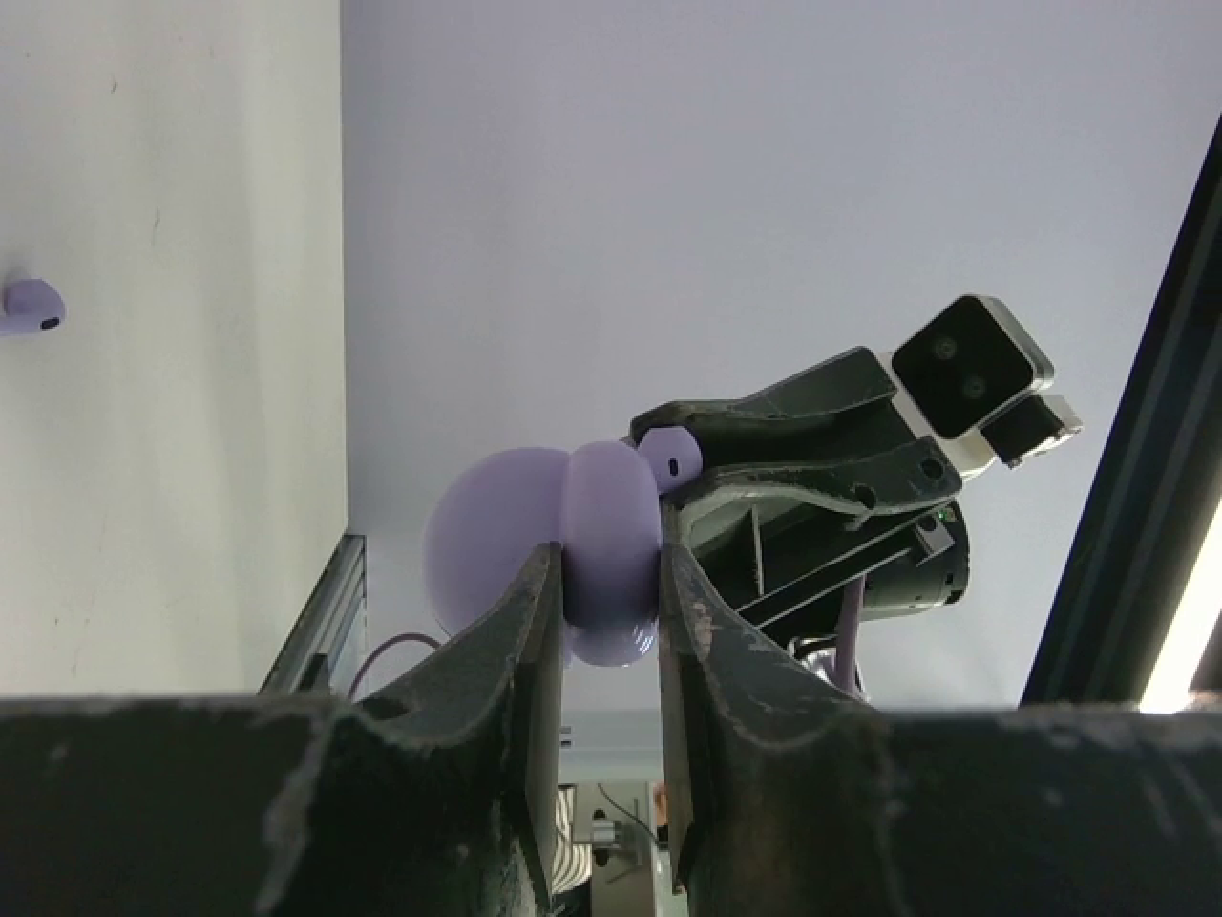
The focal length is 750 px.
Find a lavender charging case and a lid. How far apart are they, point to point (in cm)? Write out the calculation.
Lavender charging case: at (610, 516), depth ≈ 14.1 cm
Lid: at (478, 545), depth ≈ 15.2 cm
Gap in the image plane ≈ 2.8 cm
Depth gap = 15.2 - 14.1 = 1.1 cm
Straight-line distance = √(gap in the image plane² + depth gap²) = √(2.8² + 1.1²) = 3.0 cm
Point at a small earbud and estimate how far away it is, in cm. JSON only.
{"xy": [25, 306], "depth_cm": 23.2}
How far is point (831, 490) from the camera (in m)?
0.215
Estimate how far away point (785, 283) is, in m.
0.802
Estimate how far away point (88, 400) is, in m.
0.281
